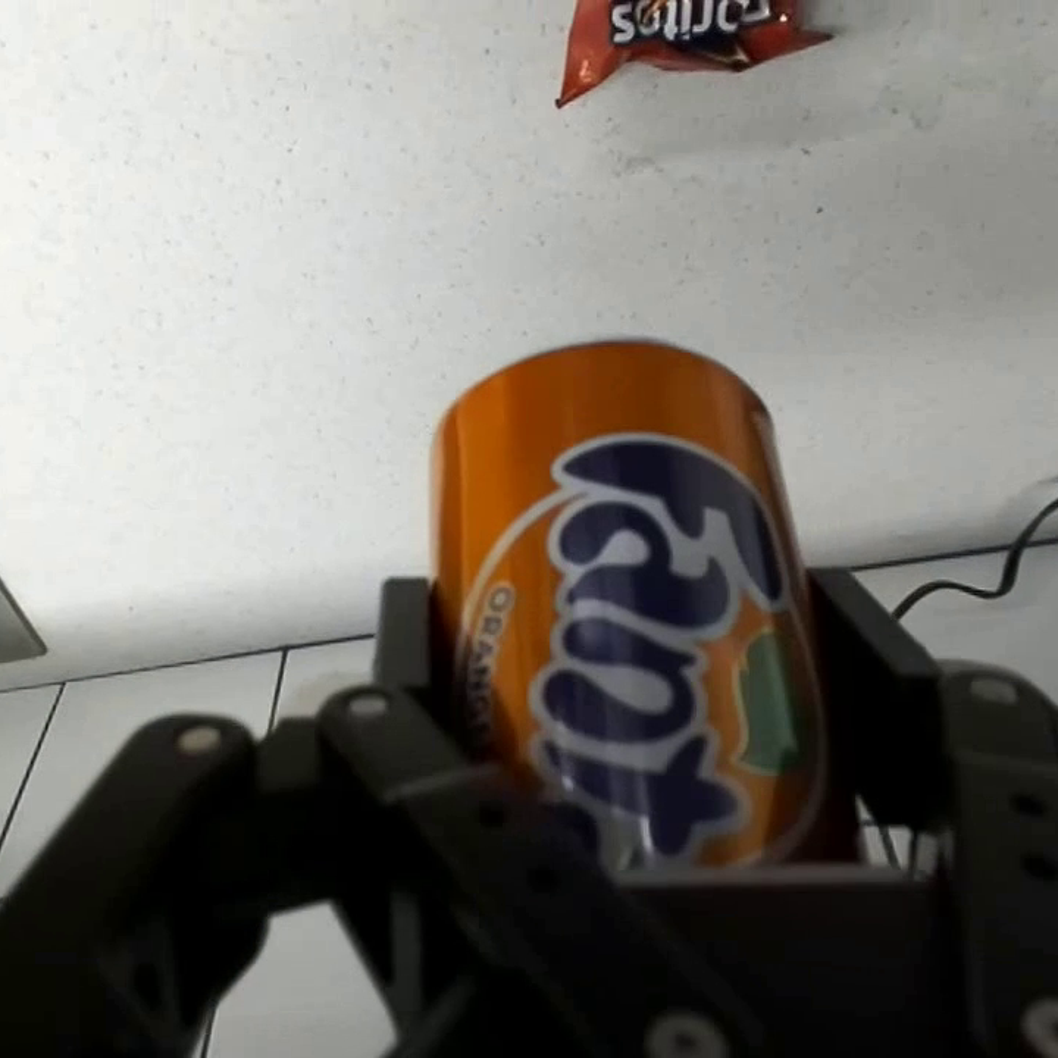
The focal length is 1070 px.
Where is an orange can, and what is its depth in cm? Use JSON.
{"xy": [620, 578], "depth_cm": 13.6}
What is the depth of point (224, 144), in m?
0.59
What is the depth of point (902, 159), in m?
0.58
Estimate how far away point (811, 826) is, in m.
0.13
